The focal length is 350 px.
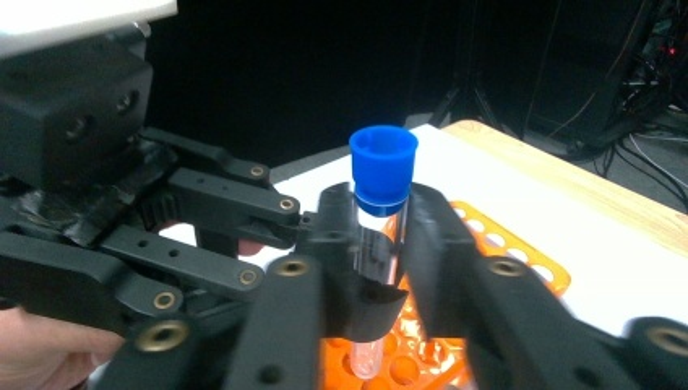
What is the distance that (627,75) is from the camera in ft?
4.517

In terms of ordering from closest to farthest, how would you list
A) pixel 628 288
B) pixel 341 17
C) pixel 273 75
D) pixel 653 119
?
pixel 628 288
pixel 273 75
pixel 341 17
pixel 653 119

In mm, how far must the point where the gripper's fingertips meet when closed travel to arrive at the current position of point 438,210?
35

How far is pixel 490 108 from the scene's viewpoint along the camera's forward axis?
59.18 inches

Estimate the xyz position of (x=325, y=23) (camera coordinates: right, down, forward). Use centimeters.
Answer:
(-5.4, -51.9, 106.9)

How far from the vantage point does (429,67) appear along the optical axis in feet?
4.796

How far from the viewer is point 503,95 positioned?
1.460m

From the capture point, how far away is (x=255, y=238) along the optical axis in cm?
13.9

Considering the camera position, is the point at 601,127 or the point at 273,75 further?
the point at 601,127

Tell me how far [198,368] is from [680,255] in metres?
0.437

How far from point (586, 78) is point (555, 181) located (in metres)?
1.063

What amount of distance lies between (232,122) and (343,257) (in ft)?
3.256

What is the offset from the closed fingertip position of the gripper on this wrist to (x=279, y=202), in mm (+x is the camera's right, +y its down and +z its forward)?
(-33, -4, 22)

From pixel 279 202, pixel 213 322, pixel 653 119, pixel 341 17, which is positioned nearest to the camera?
pixel 213 322

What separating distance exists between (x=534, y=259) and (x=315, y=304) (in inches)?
10.88

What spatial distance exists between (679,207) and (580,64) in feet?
2.028

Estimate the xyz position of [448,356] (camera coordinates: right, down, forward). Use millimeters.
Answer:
(68, 105, 227)

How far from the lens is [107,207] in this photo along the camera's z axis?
0.112 m

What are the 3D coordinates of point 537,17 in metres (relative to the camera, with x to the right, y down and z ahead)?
(0.683, -0.621, 1.227)

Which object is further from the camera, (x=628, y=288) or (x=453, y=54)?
(x=453, y=54)

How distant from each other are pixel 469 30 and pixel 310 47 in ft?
2.177

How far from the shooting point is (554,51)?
1.257m

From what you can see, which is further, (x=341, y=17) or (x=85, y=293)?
(x=341, y=17)

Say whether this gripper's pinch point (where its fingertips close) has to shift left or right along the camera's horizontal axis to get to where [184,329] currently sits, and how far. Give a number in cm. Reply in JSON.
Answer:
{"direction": "left", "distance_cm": 3.4}

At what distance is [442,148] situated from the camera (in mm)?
511

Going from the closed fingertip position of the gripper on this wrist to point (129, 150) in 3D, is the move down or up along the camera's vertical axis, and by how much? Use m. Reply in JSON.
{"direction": "up", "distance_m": 0.023}

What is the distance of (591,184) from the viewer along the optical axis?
0.449 meters
